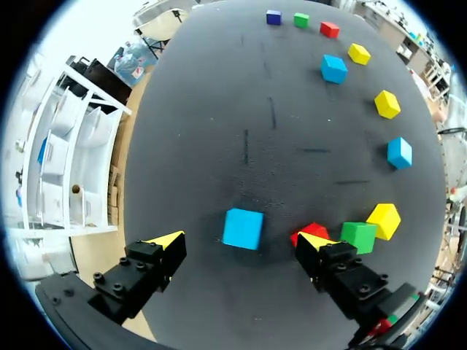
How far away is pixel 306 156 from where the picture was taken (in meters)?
0.155

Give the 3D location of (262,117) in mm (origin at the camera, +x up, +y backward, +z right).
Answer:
(71, -168, 26)

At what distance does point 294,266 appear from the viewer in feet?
0.460

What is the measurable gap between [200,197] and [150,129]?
0.131 meters

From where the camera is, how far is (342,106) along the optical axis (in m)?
0.155

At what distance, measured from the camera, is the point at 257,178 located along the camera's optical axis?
15.9 cm

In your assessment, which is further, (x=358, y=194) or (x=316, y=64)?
(x=316, y=64)

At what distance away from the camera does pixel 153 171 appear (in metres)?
0.180

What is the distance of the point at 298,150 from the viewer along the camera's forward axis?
0.516ft

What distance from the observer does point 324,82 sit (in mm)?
163

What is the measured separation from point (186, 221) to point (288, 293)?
14.8cm

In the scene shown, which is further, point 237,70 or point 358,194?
point 237,70

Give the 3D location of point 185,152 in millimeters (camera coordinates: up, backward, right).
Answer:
(32, -177, -66)

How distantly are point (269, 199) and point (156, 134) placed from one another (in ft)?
0.572

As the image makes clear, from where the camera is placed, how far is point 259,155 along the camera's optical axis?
0.163 m

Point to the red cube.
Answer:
[311,230]

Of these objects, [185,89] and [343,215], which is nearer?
[343,215]

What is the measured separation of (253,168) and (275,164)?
0.075ft
